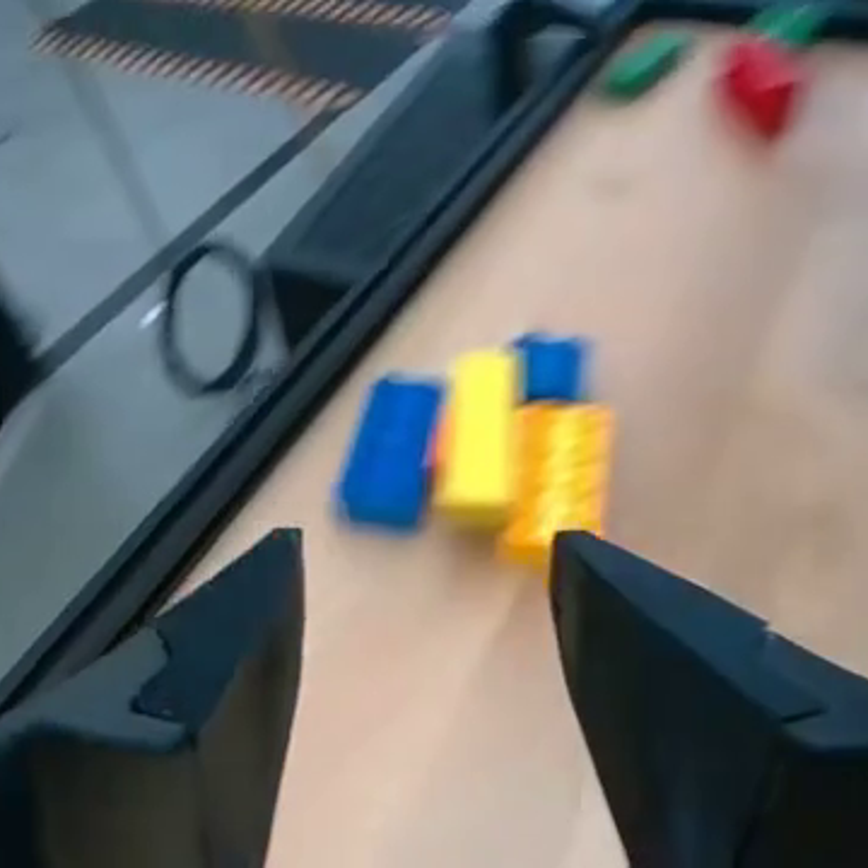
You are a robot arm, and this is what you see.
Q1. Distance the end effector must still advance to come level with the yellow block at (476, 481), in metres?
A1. Approx. 0.152 meters.

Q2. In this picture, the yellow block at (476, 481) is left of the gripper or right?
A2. Right.

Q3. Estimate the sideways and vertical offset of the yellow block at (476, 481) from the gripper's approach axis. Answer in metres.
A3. 0.031 meters to the right / 0.049 meters down.

